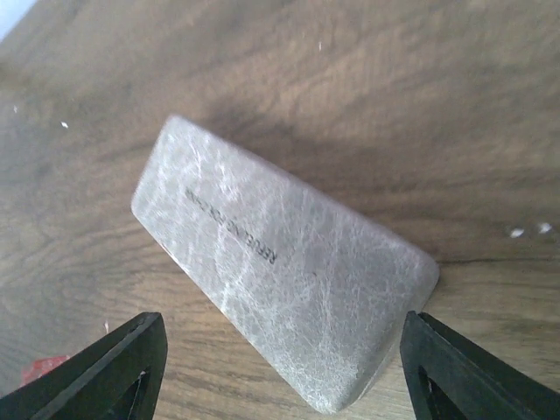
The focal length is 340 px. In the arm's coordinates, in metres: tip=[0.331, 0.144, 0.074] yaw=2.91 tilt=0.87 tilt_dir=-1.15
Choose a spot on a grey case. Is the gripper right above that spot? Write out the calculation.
Grey case: pixel (318, 283)
Going straight down, the gripper lands at: (331, 324)
Offset right in the picture ≈ -0.004 m
Offset up in the picture ≈ 0.013 m
Picture right, in the arm's axes = (cos(yaw), sin(yaw)) = (cos(2.91), sin(2.91)) = (-0.973, 0.230)
Picture up, in the arm's axes = (-sin(yaw), cos(yaw)) = (-0.230, -0.973)
Move = offset right × picture right + offset up × picture up = -0.004 × (-0.973, 0.230) + 0.013 × (-0.230, -0.973) = (0.001, -0.014) m
Goal = tip + move = (0.331, 0.144) + (0.001, -0.014) = (0.332, 0.130) m
Length of the move = √(0.001² + (-0.014)²) = 0.014 m
Lined up (within 0.02 m)? 0.014 < 0.02, so yes
